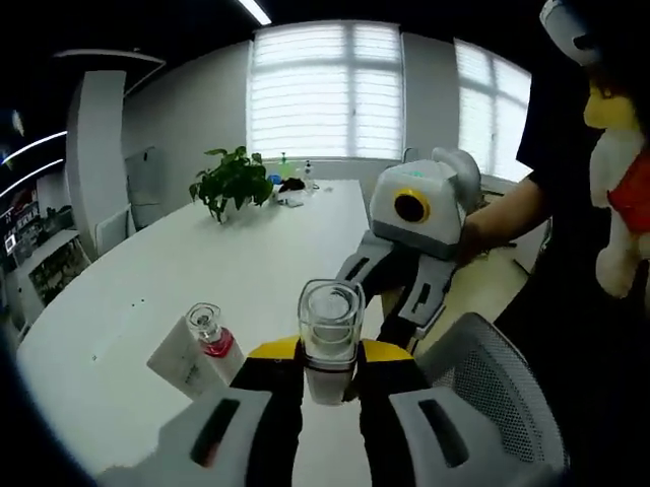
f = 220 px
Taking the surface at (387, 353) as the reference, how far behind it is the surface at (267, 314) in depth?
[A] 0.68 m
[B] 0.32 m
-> [B]
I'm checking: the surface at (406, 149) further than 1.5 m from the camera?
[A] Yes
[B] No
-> [A]
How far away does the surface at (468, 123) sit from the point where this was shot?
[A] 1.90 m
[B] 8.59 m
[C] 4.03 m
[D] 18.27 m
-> [A]
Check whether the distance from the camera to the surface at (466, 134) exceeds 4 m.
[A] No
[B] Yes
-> [A]
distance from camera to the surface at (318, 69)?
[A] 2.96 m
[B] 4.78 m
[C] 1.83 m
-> [C]
